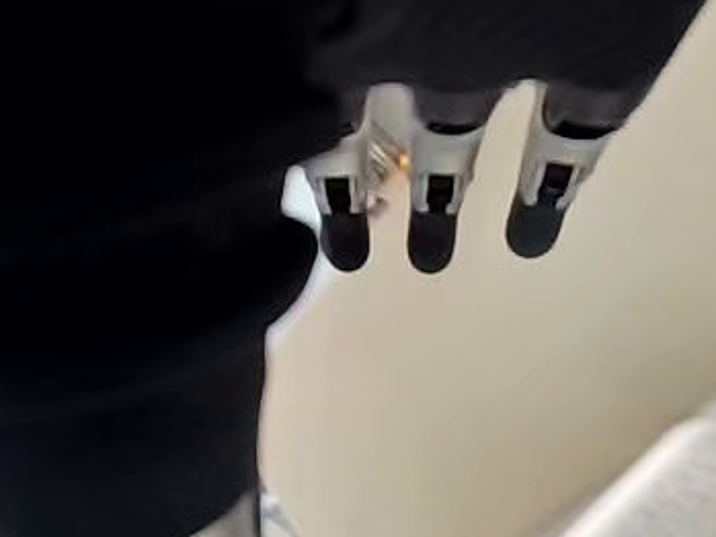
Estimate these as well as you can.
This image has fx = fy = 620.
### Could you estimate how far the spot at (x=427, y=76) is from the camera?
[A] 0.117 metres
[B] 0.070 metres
B

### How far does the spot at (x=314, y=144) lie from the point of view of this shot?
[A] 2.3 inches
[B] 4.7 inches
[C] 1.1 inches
A

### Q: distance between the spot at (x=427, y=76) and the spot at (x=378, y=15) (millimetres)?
13 millimetres.

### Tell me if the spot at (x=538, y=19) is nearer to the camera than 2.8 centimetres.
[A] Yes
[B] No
B

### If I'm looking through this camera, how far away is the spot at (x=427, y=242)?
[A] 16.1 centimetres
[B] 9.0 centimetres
A

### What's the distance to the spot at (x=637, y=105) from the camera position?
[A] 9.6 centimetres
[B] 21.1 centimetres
A

